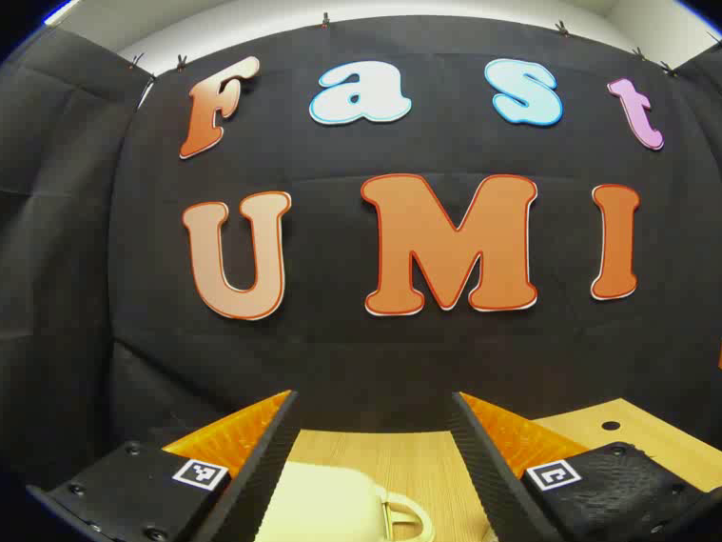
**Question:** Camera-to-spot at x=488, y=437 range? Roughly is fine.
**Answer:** 4 inches

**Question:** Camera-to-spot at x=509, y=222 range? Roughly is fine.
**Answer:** 23 inches

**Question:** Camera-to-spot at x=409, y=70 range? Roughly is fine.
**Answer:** 23 inches

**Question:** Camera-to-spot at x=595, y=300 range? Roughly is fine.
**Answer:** 21 inches

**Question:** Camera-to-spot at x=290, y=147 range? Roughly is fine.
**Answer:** 26 inches

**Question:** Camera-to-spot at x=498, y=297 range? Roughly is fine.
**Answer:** 24 inches

